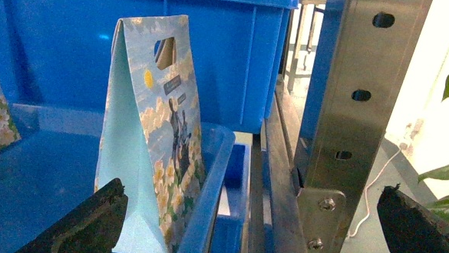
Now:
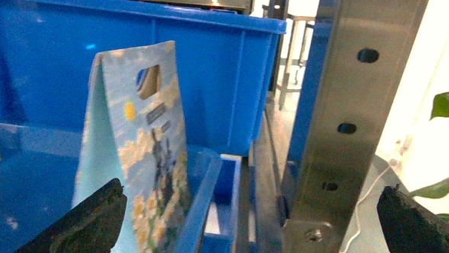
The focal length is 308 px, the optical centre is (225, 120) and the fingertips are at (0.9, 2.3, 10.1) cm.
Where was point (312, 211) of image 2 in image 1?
[326, 180]
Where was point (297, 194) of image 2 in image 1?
[310, 164]
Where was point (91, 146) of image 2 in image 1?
[114, 111]
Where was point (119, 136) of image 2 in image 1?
[139, 102]
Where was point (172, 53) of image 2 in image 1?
[186, 27]
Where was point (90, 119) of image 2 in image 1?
[112, 85]
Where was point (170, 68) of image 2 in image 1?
[184, 41]
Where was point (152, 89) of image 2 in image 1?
[168, 60]
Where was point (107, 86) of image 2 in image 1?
[128, 52]
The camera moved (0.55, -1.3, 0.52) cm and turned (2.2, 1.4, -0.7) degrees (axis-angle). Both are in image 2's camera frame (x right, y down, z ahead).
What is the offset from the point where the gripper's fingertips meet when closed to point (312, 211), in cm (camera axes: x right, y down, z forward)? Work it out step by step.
In image 1: (326, 180)
Lens distortion: small
Without the rotation = (326, 180) rotated by (-2.2, -1.4, 0.7) degrees = (318, 193)
Disparity in y = 193 − 211 = -18 px
Pixels from centre = 193 − 120 = 73 px
Depth = (focal length × move down − pixels from centre × move ahead) / disparity = (308 × (-1.3) − 73 × 0.52) / (-18) = (-400.4 − 37.96) / (-18) = -438.36 / (-18) = 24.4 cm
Right of the camera = (x − centre x) × depth / focal length = (312 − 225) × 24.4 / 308 = 6.9 cm
Down from the camera = (y − centre y) × depth / focal length = (211 − 120) × 24.4 / 308 = 7.2 cm
Offset = (right, down, depth) − fingertips = (6.9, 7.2, 24.4) − (0.9, 2.3, 10.1) = (6.0, 4.9, 14.3) cm
Would the fingertips close on that exact spot? no
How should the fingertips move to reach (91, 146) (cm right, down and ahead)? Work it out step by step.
In image 1: (114, 111)
Lens distortion: small
Without the rotation = (114, 111) rotated by (-2.2, -1.4, 0.7) degrees = (106, 121)
Disparity in y = 121 − 146 = -25 px
Pixels from centre = 121 − 120 = 1 px
Depth = (focal length × move down − pixels from centre × move ahead) / disparity = (308 × (-1.3) − 1 × 0.52) / (-25) = (-400.4 − 0.52) / (-25) = -400.92 / (-25) = 16.0 cm
Right of the camera = (x − centre x) × depth / focal length = (91 − 225) × 16.0 / 308 = -7.0 cm
Down from the camera = (y − centre y) × depth / focal length = (146 − 120) × 16.0 / 308 = 1.4 cm
Offset = (right, down, depth) − fingertips = (-7.0, 1.4, 16.0) − (0.9, 2.3, 10.1) = (-7.9, -0.9, 5.9) cm
Would the fingertips close on that exact spot? no
